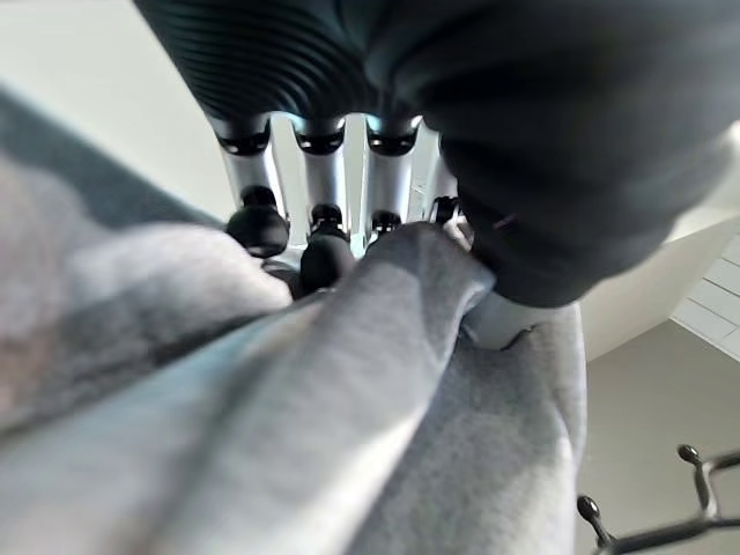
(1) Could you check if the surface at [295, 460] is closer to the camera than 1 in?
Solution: No.
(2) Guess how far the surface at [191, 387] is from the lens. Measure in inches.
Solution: Around 2.7 in.
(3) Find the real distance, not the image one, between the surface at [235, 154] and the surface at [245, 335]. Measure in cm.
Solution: Around 7.4 cm.
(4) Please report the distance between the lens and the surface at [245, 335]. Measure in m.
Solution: Around 0.078 m.
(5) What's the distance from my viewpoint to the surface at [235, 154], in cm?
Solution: Around 12.1 cm.
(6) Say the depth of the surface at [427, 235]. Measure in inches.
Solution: Around 3.6 in.
